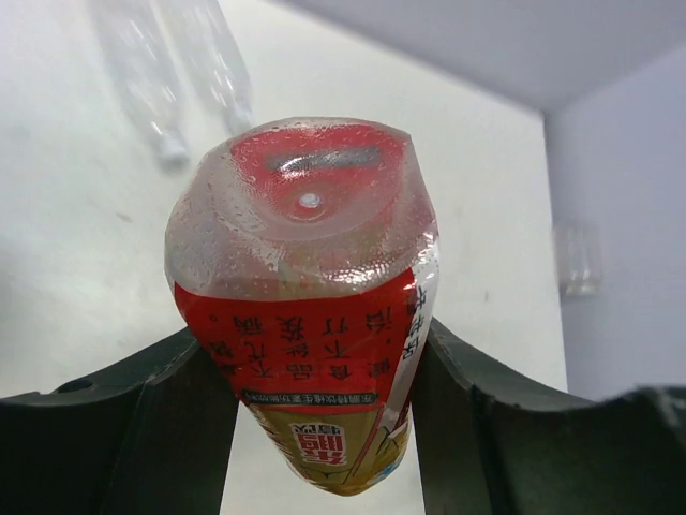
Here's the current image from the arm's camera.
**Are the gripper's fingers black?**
Yes, they are black.

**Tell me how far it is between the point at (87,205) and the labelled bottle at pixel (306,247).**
distance from the point at (87,205) to the labelled bottle at pixel (306,247) is roughly 17.0 inches

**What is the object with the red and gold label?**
It is a plastic drink bottle.

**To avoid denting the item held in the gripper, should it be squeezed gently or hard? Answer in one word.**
Gently

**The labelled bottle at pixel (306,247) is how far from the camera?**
The picture puts the labelled bottle at pixel (306,247) at a depth of 3.3 inches.

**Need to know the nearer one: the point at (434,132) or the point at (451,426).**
Looking at the point at (434,132) and the point at (451,426), what sits nearer the lens is the point at (451,426).

